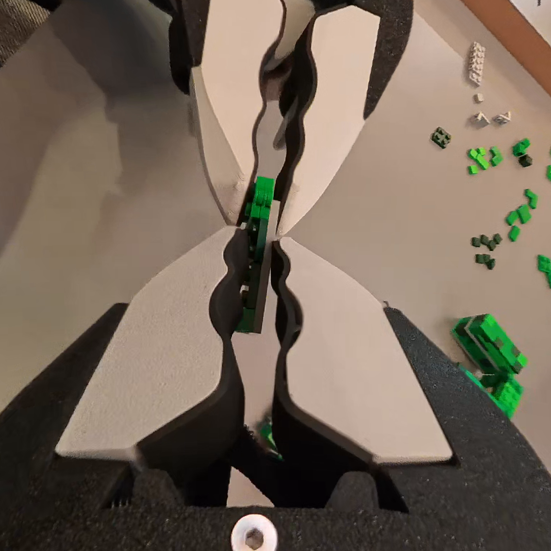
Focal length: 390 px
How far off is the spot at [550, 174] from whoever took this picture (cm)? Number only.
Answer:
43.9
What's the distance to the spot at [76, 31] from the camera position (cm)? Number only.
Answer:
23.0
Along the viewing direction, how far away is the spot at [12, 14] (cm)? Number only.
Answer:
83.3
